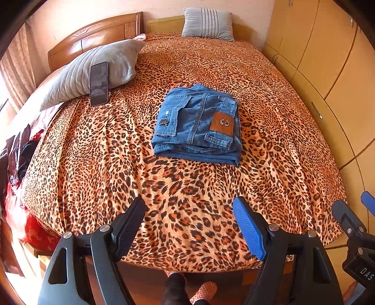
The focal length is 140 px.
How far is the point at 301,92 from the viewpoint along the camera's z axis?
0.75m

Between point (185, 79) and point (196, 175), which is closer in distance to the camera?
point (196, 175)

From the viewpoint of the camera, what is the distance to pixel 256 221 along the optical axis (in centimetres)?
8.3

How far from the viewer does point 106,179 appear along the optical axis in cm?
29.1

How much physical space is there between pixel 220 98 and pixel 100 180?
38.0 centimetres

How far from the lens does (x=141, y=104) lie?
16.80 inches

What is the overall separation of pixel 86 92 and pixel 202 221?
623mm

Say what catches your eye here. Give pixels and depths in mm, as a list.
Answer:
- grey pillow (120,59): 406 mm
- leopard-print bed (164,187): 291 mm
- phone (99,83): 407 mm
- blue denim pants (198,124): 319 mm

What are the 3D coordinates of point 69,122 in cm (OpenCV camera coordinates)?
(-43.9, -13.7, 38.3)

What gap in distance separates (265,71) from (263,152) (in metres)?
0.64

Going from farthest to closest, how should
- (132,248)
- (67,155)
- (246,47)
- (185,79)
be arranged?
(246,47), (185,79), (67,155), (132,248)

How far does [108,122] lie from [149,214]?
0.30 metres

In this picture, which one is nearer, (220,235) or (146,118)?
(220,235)

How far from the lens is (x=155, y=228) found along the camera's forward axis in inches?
9.93

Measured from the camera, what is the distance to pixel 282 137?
377 mm

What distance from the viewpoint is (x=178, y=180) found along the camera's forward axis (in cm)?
30.1

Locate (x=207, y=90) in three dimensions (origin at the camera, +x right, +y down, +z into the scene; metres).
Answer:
(0.061, -0.223, 0.428)

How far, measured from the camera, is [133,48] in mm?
501
